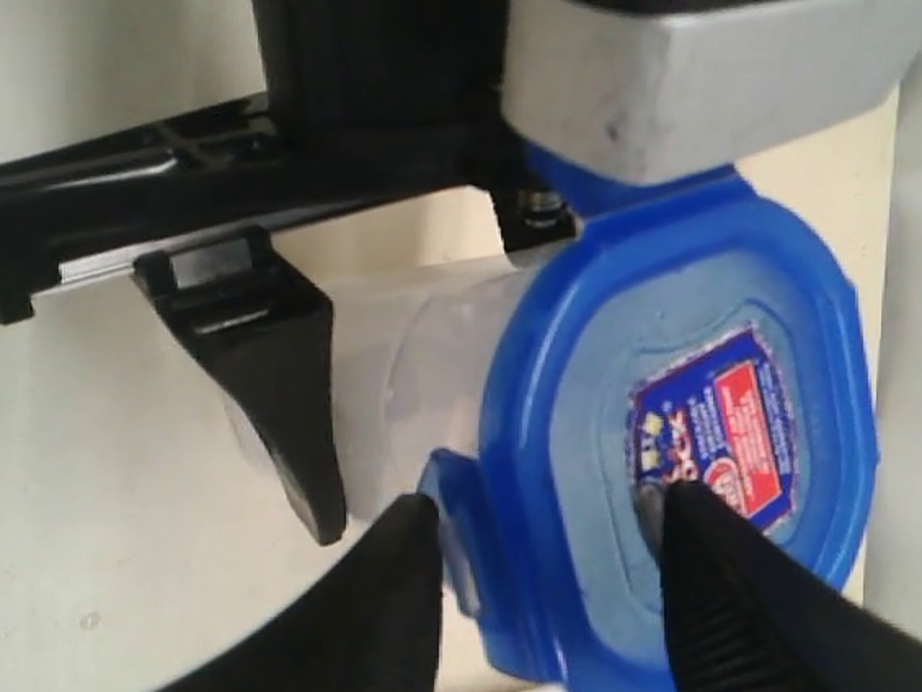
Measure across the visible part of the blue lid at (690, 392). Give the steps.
Actual span ≈ 8.0 cm
Edges: (569, 690), (769, 200)
Span in the image = √((769 − 569)² + (690 − 200)²) = 529 px
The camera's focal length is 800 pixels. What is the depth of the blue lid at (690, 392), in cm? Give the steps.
Depth = focal length × actual span / span in the image = 800 × 8.0 / 529 = 12.1 cm
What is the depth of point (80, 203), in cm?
11.3
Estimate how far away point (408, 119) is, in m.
0.126
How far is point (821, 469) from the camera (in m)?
0.147
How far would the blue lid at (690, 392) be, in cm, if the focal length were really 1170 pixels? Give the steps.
Depth = focal length × actual span / span in the image = 1170 × 8.0 / 529 = 17.7 cm
